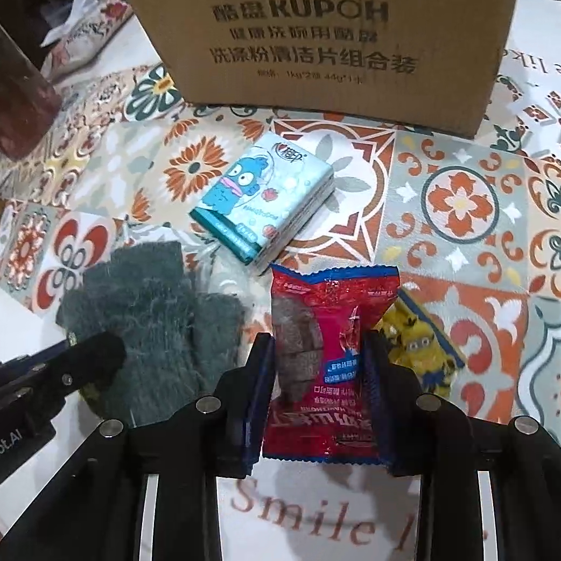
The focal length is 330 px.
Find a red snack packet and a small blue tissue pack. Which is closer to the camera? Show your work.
Red snack packet: pixel (330, 358), depth ≈ 10.5 cm
Small blue tissue pack: pixel (265, 202), depth ≈ 17.3 cm
Comparison: 10.5 < 17.3
Closer to the camera: red snack packet
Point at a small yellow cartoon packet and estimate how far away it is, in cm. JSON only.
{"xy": [424, 348], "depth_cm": 13.5}
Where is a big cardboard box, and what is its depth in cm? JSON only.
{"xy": [327, 19], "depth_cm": 14.5}
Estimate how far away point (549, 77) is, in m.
0.217
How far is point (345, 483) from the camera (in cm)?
14.2
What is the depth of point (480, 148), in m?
0.198
